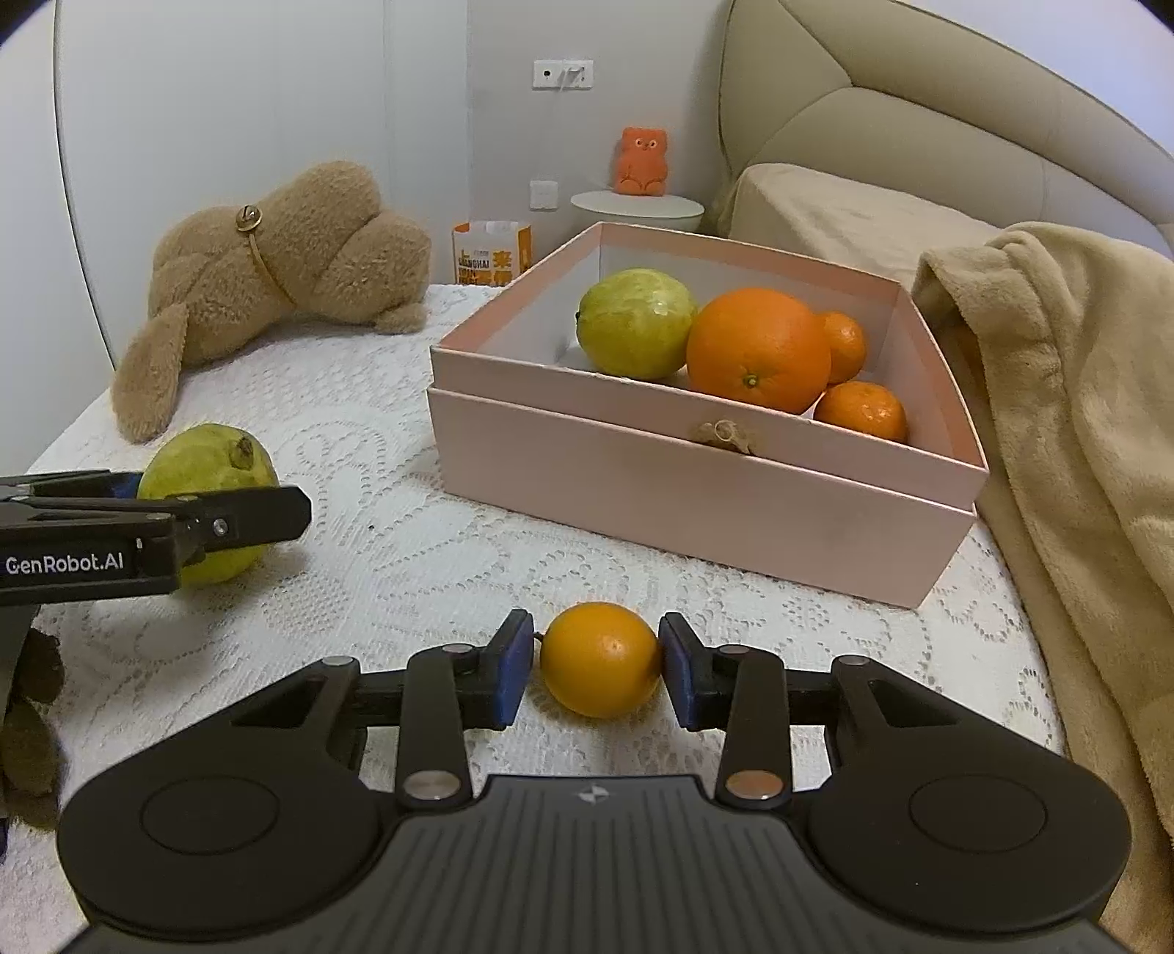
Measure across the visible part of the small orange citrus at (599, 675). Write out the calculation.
Real size ≈ 3.1 cm
Opposite edges: (598, 720), (602, 601)
Apparent size = √((602 − 598)² + (720 − 601)²) = 119 px
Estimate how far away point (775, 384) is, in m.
0.223
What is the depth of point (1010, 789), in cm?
4.5
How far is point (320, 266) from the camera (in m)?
0.297
